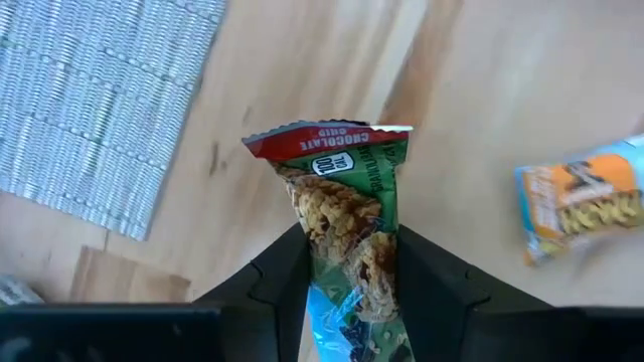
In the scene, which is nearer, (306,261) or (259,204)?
(306,261)

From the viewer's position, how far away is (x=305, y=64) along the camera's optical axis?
114 millimetres

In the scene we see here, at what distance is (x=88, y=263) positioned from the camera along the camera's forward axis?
0.403 feet

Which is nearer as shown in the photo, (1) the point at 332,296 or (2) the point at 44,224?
(1) the point at 332,296

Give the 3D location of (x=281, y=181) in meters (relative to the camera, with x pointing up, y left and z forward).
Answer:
(0.001, 0.016, 0.121)

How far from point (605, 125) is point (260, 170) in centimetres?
13.2

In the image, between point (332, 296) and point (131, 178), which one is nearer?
point (332, 296)

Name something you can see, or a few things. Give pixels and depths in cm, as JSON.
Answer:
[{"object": "granola bar", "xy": [342, 210], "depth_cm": 8.6}, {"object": "blue-orange bar", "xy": [583, 201], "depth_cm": 11.3}]

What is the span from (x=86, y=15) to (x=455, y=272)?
136 mm

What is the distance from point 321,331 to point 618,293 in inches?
5.25

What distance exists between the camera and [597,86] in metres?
0.120

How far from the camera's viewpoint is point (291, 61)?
0.113 m

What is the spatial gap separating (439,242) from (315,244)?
0.205ft

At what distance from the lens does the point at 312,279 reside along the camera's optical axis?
9.2 centimetres

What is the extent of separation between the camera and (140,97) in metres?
0.113

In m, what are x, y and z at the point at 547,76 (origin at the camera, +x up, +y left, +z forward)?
(0.039, -0.082, 0.119)

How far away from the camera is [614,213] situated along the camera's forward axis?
116 mm

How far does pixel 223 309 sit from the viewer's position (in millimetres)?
38
